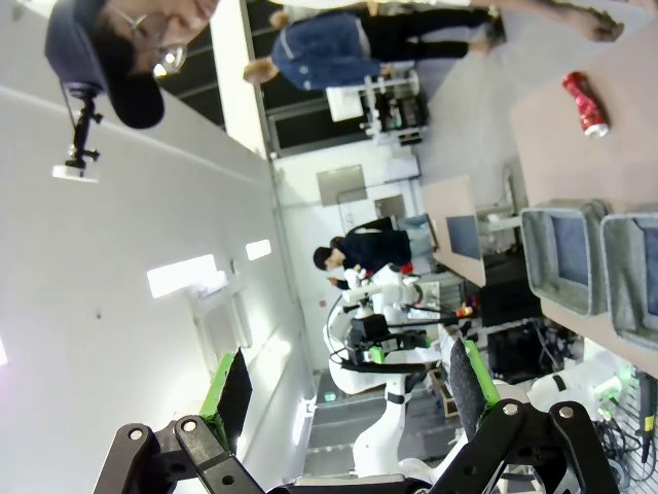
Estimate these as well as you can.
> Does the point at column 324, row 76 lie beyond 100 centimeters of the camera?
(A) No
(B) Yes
(B) Yes
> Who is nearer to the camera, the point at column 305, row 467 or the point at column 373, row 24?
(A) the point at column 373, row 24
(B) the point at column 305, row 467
(A) the point at column 373, row 24
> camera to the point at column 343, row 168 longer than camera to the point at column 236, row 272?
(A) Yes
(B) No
(A) Yes
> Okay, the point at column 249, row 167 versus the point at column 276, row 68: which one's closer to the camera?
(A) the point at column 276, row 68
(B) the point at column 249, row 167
(A) the point at column 276, row 68
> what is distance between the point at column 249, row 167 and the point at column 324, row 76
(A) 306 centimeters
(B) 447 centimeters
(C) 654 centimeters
(A) 306 centimeters
